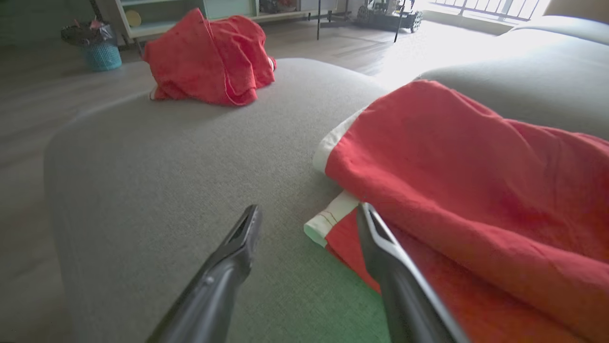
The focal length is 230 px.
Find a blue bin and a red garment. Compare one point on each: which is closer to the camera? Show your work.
Blue bin: at (100, 54), depth ≈ 138.7 cm
Red garment: at (206, 58), depth ≈ 30.7 cm
Compare the depths: 30.7 < 138.7
Closer to the camera: red garment
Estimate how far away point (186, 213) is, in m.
0.18
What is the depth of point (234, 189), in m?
0.20
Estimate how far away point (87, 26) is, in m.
1.33
